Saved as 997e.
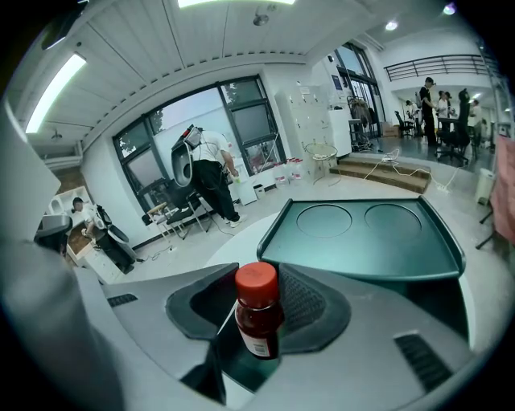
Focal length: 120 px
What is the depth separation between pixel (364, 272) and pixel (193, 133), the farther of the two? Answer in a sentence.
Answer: Pixel (193, 133) is farther from the camera than pixel (364, 272) by 1.06 m.
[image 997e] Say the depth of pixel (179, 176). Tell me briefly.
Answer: The depth of pixel (179, 176) is 1.23 m.
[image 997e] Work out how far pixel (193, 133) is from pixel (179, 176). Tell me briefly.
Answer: The distance from pixel (193, 133) to pixel (179, 176) is 0.51 m.
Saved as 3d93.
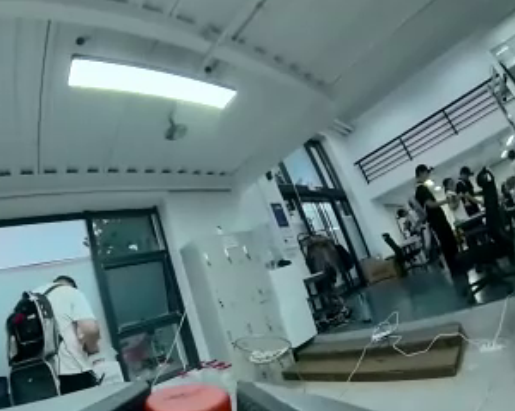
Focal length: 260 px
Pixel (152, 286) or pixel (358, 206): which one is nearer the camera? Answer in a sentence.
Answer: Between pixel (152, 286) and pixel (358, 206), the one that comes first in depth is pixel (152, 286).
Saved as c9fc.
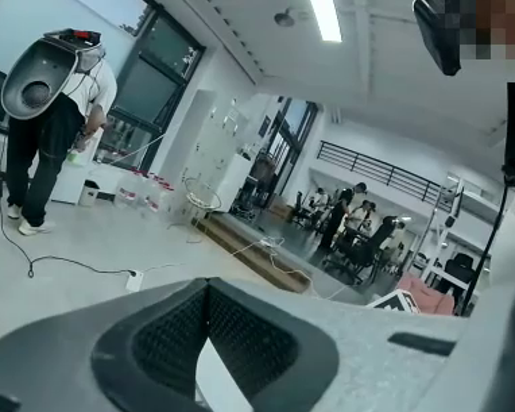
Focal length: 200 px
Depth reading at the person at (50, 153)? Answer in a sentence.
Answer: Relative to the camera, the person at (50, 153) sits at a depth of 0.81 m.
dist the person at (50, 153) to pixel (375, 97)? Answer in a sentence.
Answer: In the real scene, the person at (50, 153) and pixel (375, 97) are separated by 3.95 m, point to point.
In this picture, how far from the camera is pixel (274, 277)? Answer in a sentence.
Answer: The distance from the camera to pixel (274, 277) comes out to 2.60 m.
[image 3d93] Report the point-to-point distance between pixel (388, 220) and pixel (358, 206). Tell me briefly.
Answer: From pixel (388, 220) to pixel (358, 206) it is 1.04 m.
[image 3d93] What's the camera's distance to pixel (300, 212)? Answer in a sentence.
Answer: As far as I can tell, pixel (300, 212) is 5.99 m from the camera.
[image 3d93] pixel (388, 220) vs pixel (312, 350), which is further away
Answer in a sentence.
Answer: Measured from the camera, the farther of pixel (388, 220) and pixel (312, 350) is pixel (388, 220).
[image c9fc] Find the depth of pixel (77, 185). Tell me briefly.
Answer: The camera depth at pixel (77, 185) is 1.52 m.
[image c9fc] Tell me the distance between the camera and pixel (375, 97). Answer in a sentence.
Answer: Seen from the camera, pixel (375, 97) lies at a depth of 2.82 m.
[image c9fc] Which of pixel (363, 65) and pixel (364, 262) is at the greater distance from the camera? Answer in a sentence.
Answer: From the camera's viewpoint, the farther of pixel (363, 65) and pixel (364, 262) is pixel (364, 262).
